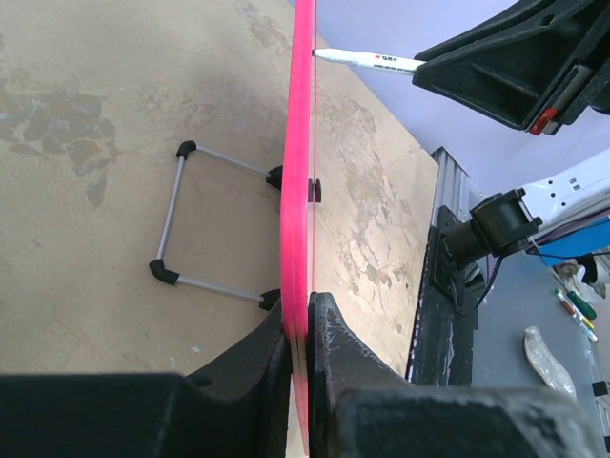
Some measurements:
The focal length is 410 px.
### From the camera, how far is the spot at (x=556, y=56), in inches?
About 9.3 inches from the camera.

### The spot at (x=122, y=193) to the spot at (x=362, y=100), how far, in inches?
That's roughly 20.0 inches.

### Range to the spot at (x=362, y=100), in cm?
Looks like 74.2 centimeters.

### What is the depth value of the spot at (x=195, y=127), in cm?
That's 44.4 centimeters.

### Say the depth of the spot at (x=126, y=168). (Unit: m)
Around 0.368 meters.

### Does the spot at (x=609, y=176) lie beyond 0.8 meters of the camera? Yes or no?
No

